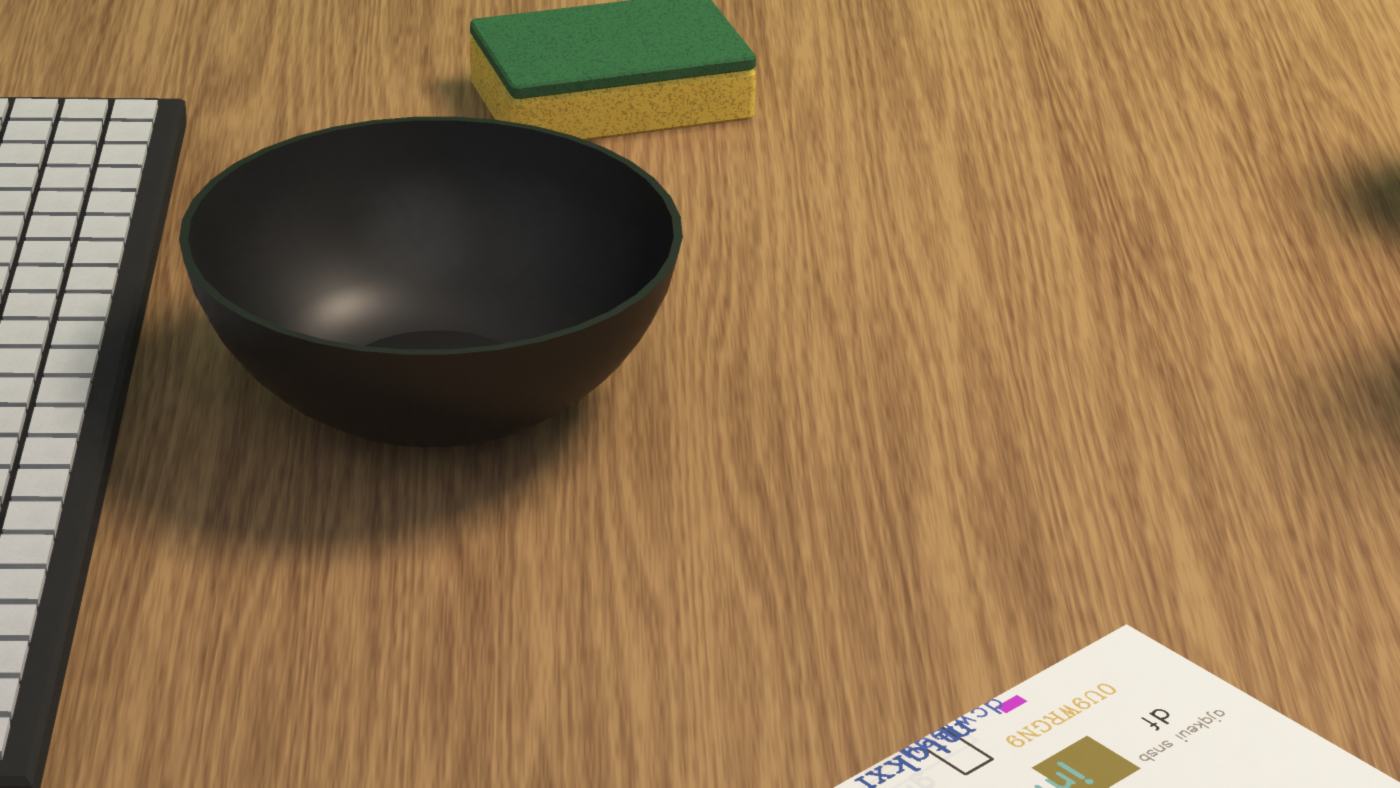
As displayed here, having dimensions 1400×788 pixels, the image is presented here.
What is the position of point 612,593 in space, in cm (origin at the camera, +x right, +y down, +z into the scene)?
(-2.7, 6.2, 108.5)

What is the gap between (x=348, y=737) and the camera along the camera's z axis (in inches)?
40.05

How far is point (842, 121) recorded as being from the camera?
1.37 meters

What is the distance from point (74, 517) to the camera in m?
1.09

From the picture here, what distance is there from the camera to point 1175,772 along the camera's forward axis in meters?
1.01

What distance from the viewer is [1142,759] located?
1017 mm

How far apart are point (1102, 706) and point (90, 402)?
1.153ft

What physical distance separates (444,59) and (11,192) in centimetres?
21.5

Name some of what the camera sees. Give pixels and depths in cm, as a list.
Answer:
- bowl (431, 273): 122.7 cm

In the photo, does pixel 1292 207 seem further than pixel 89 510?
Yes

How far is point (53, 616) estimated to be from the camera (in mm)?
1042

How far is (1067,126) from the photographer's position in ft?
4.50

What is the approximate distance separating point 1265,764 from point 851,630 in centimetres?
13.5

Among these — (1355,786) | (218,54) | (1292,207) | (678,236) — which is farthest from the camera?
(218,54)

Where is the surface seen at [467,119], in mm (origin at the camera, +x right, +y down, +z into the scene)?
(-82, -97, 1226)

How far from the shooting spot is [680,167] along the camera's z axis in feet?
4.38

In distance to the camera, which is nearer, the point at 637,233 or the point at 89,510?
the point at 89,510

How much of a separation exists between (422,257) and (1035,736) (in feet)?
1.05
